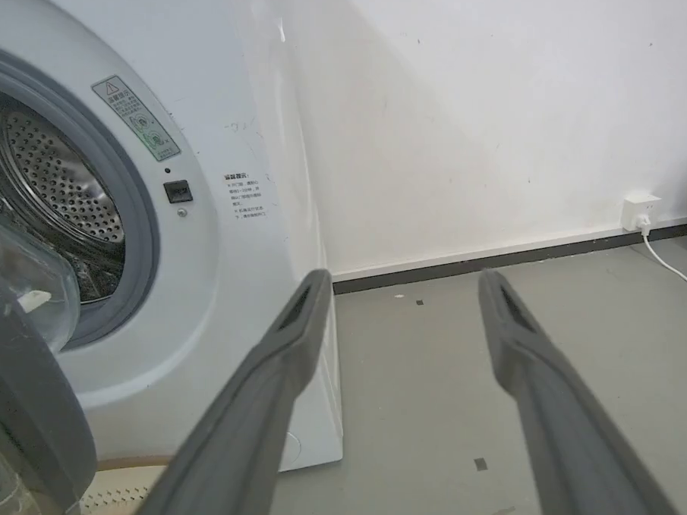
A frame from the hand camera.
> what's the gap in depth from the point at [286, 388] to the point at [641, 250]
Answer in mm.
896
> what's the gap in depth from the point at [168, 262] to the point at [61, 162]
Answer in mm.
319
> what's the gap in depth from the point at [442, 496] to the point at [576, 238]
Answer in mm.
452
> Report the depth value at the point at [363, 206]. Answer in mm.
927
